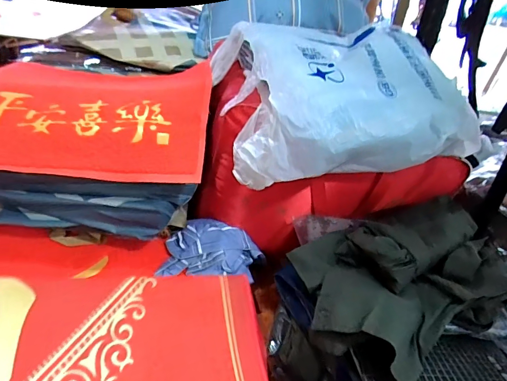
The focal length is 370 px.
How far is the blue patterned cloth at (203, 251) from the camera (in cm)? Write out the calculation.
Edges: (165, 246), (263, 253)
True span ~ 23.4 cm
Apparent span = sqrt((263 - 165)**2 + (253 - 246)**2) = 98 px
Depth = focal length * true span / apparent span = 370 * 23.4 / 98 = 88.3 cm
